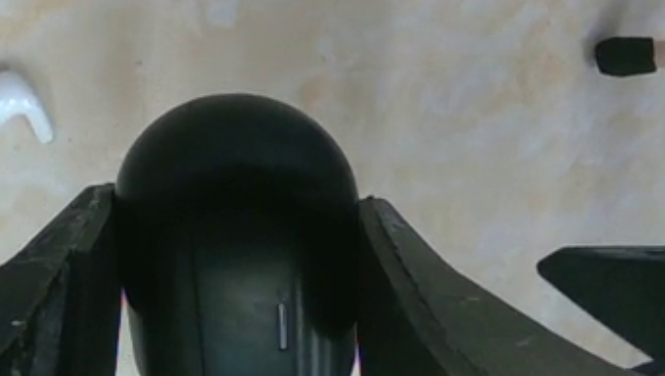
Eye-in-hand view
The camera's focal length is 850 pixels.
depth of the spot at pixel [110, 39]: 282 mm
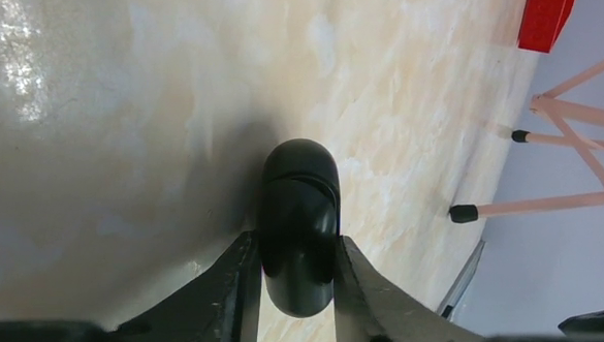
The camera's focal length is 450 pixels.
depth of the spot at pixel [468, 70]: 349 mm
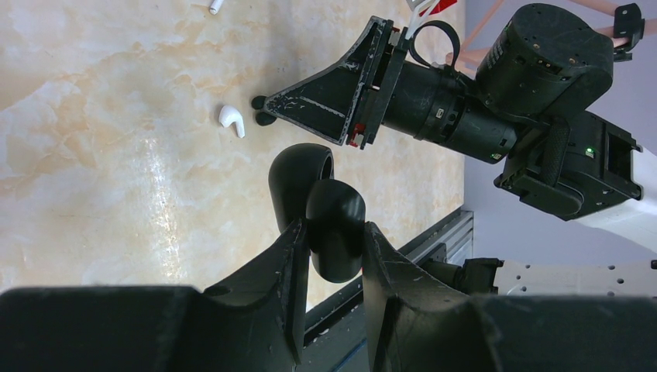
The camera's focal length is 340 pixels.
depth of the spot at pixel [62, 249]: 200 mm
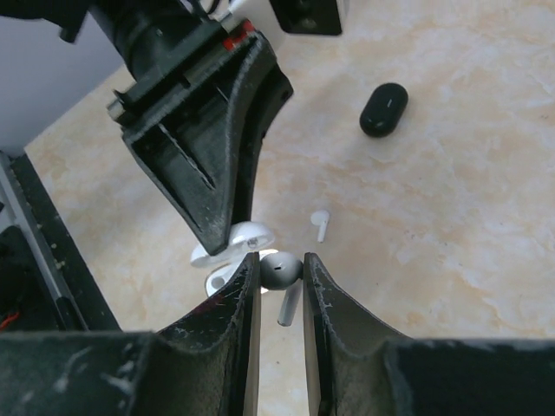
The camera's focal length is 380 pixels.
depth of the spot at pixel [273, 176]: 416 mm
